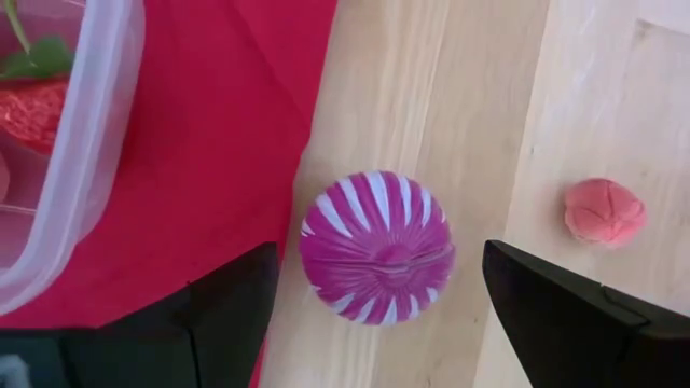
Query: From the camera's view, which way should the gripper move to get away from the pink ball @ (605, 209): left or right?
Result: Left
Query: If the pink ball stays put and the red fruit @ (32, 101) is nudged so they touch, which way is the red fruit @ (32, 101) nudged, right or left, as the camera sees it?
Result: Right
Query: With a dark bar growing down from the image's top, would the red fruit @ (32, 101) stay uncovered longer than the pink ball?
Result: No
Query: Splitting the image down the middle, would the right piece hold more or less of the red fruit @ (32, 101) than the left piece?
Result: Less
